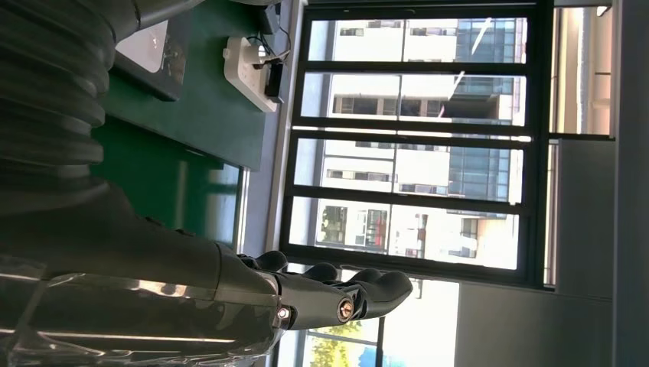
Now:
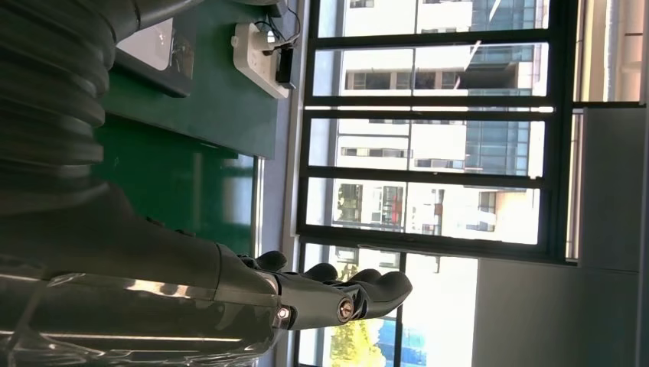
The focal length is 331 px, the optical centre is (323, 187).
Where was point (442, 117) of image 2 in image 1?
[427, 142]
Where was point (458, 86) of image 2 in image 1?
[442, 115]
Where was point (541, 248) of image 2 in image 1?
[520, 273]
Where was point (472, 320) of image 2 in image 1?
[453, 346]
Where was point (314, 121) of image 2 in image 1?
[301, 141]
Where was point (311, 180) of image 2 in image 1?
[295, 199]
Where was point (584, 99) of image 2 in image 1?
[559, 130]
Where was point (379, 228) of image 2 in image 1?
[362, 250]
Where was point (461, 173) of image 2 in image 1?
[445, 197]
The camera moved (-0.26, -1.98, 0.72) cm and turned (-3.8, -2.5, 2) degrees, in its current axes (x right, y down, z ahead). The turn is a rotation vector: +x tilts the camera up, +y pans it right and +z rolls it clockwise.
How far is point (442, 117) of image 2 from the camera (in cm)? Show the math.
Match in image 1: (427, 142)
Lens distortion: small
Corrected for the turn = (427, 142) rotated by (3.8, 2.5, -2) degrees = (442, 115)
Shift in y = 115 - 117 = -2 px, too small to triangulate
Estimated depth ≈ 284.3 cm
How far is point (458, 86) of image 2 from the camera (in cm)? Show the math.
Match in image 1: (442, 115)
Lens distortion: small
Corrected for the turn = (442, 115) rotated by (3.8, 2.5, -2) degrees = (458, 86)
Shift in x = 458 - 458 = 0 px, too small to triangulate
Estimated depth ≈ 281.7 cm
